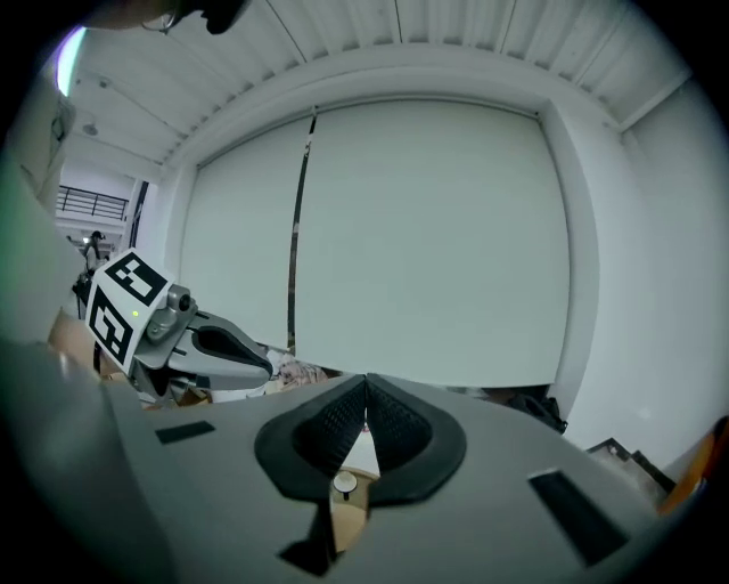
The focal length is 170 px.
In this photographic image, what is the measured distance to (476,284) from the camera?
2.697 ft

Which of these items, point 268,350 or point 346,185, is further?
point 268,350

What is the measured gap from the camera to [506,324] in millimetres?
787

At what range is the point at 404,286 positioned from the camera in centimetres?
90.7

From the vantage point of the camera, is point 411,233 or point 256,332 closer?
point 411,233

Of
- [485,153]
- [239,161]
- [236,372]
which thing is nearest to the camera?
[236,372]

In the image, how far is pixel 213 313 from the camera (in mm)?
1274

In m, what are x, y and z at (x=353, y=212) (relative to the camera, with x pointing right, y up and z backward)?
(-0.077, 0.445, -0.951)

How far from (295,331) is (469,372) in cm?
110.0

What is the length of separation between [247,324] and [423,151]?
1.71m

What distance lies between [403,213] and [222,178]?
70.99 inches

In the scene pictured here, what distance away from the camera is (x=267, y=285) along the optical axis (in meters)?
1.11

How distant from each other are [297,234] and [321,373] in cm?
91.4

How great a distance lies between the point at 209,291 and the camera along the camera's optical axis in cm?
128.2

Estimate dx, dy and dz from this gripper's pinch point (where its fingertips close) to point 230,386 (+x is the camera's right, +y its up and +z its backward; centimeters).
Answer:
(-12.9, -4.4, -2.5)

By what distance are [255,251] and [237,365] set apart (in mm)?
1248

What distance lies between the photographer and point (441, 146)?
0.82m

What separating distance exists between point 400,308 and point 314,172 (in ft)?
3.39

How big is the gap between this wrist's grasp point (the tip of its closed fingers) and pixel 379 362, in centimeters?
92.8

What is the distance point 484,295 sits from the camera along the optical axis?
0.81m

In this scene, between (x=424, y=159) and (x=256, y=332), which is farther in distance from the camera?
(x=256, y=332)

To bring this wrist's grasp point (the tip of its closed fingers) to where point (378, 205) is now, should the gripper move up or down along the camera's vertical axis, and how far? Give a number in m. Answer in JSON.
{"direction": "up", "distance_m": 0.525}

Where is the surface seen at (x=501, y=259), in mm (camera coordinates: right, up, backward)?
(729, 160, -784)

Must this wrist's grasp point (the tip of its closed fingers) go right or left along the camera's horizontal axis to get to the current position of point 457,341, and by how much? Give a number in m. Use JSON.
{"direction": "right", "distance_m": 0.499}

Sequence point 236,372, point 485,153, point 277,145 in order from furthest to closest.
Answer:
point 277,145
point 485,153
point 236,372

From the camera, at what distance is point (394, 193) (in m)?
0.90

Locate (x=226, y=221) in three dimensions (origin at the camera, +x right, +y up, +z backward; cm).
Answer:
(-123.4, 59.0, -120.5)
